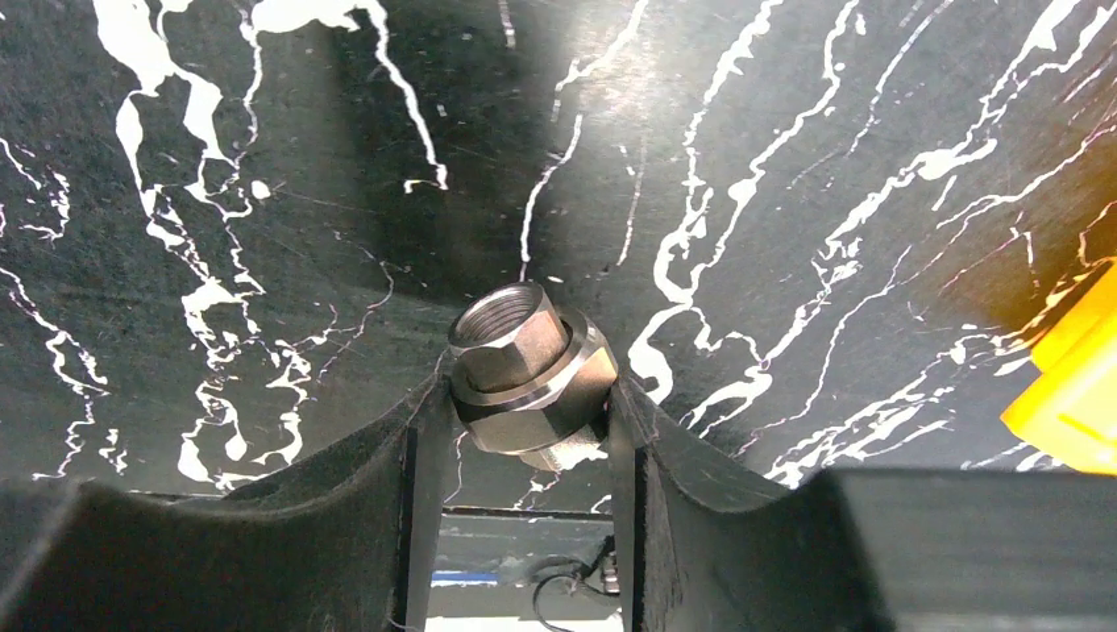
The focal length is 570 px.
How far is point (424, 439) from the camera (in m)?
0.115
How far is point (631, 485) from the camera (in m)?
0.109
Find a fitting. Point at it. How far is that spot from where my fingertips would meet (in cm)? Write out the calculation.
Where the fingertips would meet: pixel (529, 389), depth ≈ 14.9 cm
Fitting: pixel (532, 375), depth ≈ 12.8 cm
Ahead = object depth - fingertip depth = 12.8 - 14.9 = -2.1 cm
Right of the fingertips ≈ 0.2 cm
Down from the fingertips ≈ -0.6 cm
Total distance = √(ahead² + right² + down²) = √((-2.1)² + 0.2² + (-0.6)²) = 2.2 cm
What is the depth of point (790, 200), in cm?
16.0
